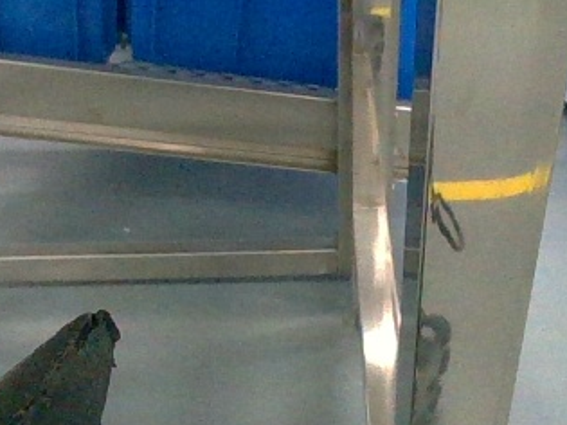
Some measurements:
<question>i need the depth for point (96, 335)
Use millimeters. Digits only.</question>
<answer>100</answer>
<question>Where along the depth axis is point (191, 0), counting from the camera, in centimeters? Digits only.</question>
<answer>85.9</answer>
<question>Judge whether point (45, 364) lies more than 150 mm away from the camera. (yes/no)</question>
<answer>no</answer>
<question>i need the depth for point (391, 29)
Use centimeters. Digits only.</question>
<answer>68.7</answer>
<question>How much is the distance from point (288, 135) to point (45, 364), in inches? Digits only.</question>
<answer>32.2</answer>
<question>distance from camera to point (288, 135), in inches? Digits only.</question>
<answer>35.5</answer>
